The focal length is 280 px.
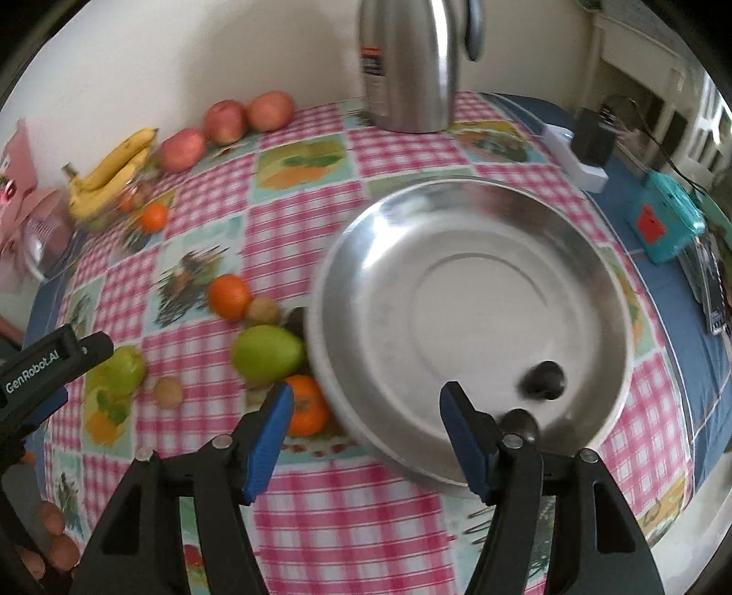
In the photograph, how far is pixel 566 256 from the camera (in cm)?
18.5

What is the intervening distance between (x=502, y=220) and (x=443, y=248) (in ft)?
0.20

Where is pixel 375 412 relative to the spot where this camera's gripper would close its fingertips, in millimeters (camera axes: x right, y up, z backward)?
(5, -19, -23)

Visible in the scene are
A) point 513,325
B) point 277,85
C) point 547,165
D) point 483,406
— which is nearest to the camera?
point 483,406

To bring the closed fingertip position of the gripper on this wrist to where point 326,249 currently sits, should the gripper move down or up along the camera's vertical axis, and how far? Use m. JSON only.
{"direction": "up", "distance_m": 0.080}

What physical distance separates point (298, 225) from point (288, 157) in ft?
0.41

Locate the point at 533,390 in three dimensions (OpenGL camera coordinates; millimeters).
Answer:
(110, -50, -155)

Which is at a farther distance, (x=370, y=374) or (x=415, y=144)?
(x=415, y=144)

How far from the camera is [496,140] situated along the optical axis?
0.28 metres

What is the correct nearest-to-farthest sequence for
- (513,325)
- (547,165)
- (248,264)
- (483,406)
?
(483,406)
(513,325)
(248,264)
(547,165)

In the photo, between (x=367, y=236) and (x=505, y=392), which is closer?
(x=505, y=392)

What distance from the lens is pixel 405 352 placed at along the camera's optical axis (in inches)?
7.13

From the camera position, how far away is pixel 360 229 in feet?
0.64

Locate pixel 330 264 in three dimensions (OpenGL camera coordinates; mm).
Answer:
(-22, 33, -180)

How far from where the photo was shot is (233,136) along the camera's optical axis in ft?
1.09

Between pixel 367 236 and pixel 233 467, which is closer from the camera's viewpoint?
pixel 233 467

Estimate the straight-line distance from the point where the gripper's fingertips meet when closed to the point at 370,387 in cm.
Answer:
3.8

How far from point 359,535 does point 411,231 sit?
0.722 feet

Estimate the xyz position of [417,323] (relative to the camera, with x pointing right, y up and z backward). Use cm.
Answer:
(3.6, -0.6, -18.9)

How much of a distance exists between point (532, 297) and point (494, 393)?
82 mm

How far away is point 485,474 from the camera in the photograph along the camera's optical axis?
63 mm

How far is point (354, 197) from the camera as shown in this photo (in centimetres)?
24.9

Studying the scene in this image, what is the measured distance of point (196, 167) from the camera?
332mm

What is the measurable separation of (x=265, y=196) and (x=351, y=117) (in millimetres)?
194

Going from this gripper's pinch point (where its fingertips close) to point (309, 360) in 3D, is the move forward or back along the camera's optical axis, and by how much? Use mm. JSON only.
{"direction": "forward", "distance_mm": 36}

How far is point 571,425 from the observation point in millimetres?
135

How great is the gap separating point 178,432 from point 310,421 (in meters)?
0.12
